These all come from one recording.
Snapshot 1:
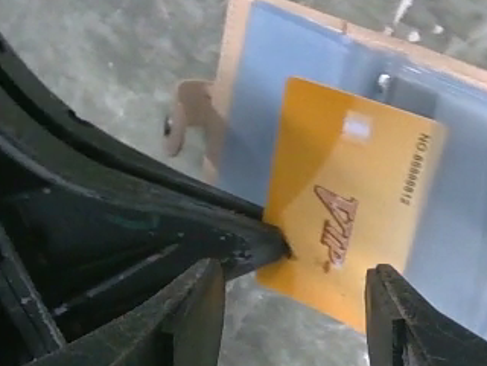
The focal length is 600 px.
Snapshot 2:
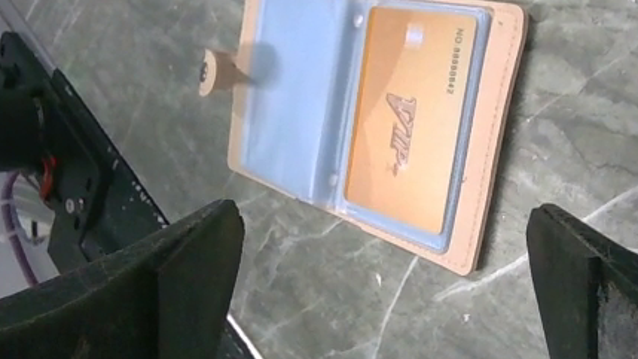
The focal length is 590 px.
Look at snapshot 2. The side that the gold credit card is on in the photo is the right.
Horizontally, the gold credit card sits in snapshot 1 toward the right.
